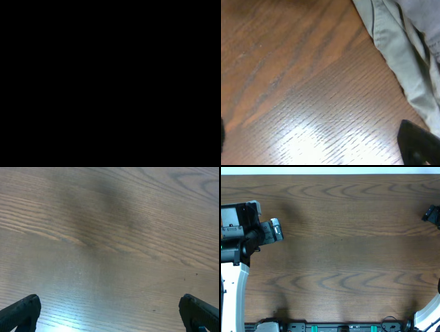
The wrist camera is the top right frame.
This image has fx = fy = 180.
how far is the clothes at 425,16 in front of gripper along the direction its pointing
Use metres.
Close to 0.070 metres.
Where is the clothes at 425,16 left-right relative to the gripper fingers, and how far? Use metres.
Approximately 0.087 metres right.
